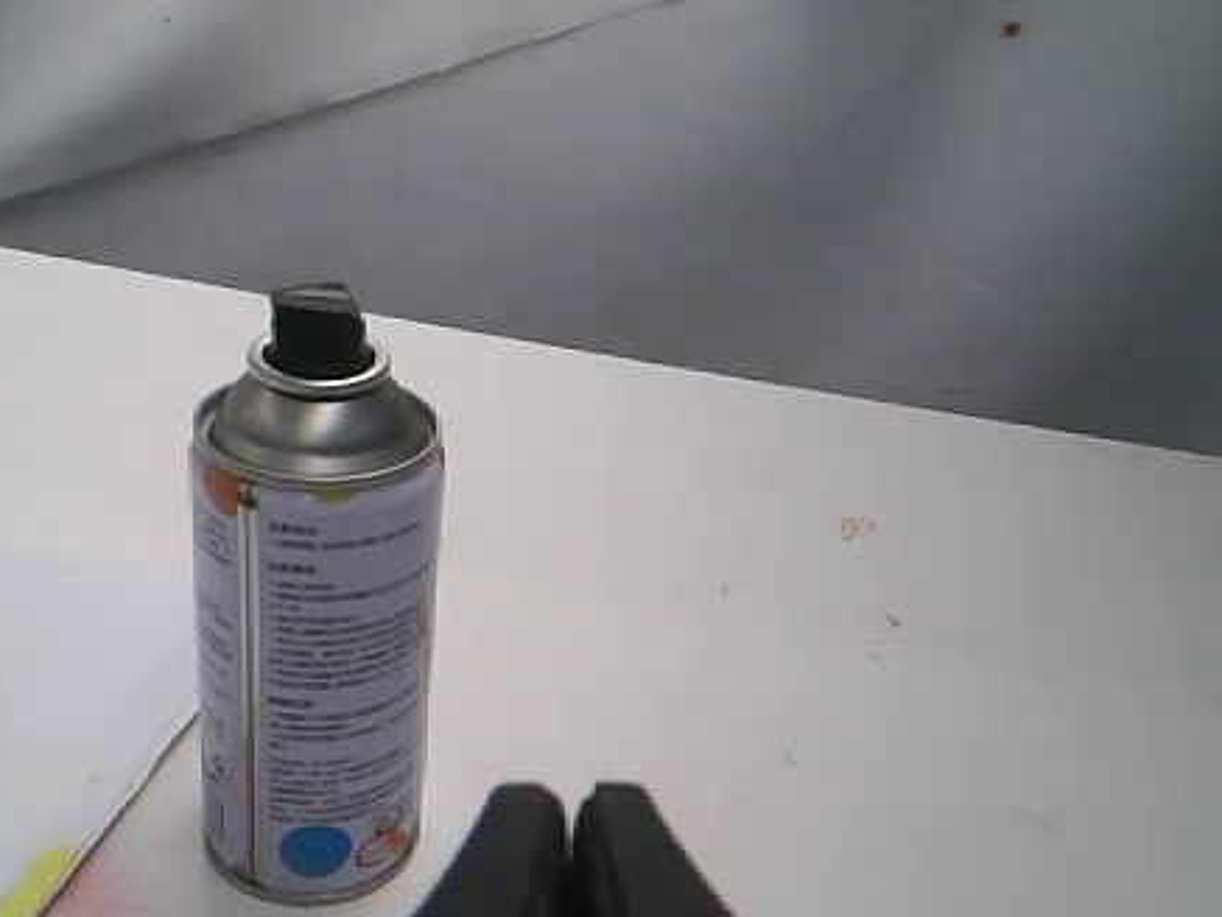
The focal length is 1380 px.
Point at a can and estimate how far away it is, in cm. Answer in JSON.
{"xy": [317, 457], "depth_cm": 32.9}
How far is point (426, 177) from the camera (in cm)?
100.9
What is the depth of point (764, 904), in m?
0.407
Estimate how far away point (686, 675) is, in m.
0.500
